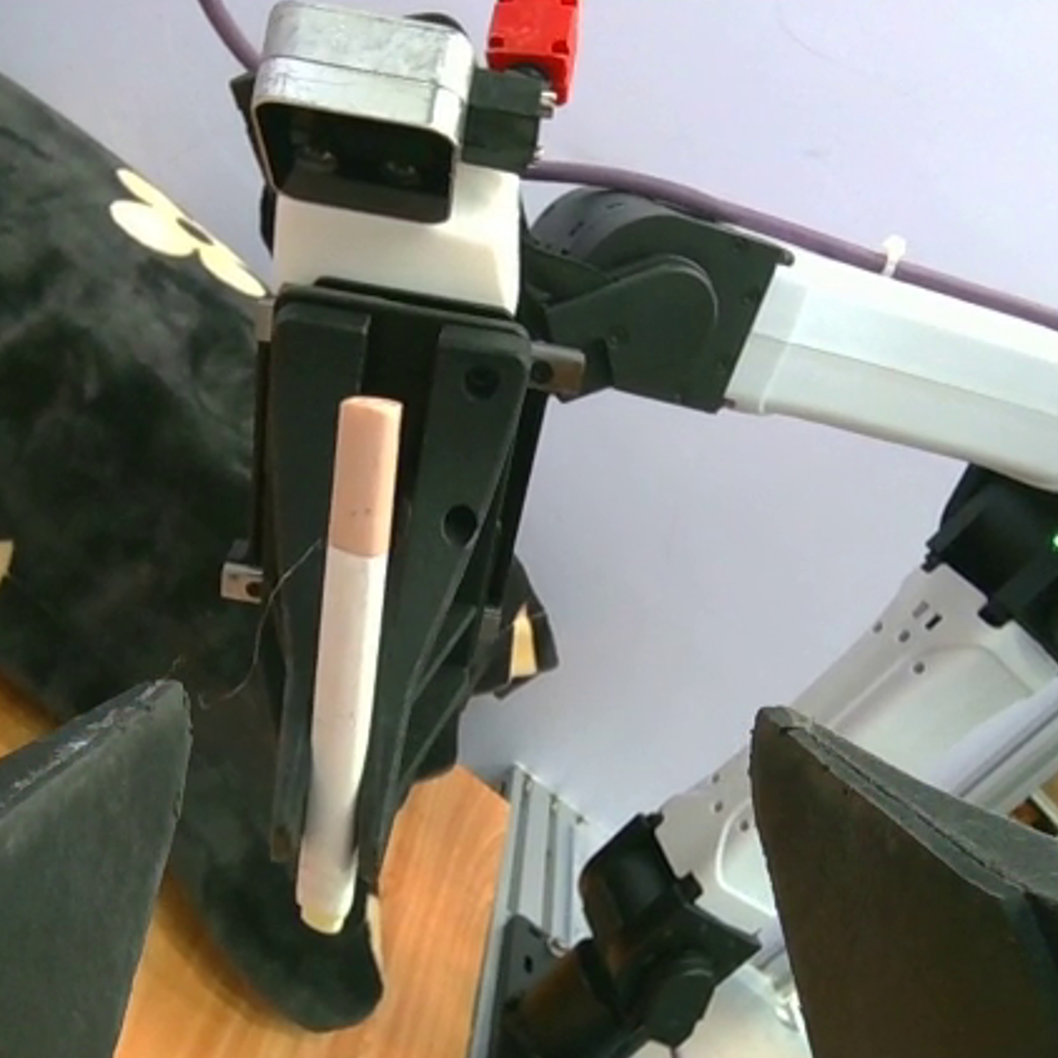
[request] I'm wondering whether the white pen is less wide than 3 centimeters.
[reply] Yes.
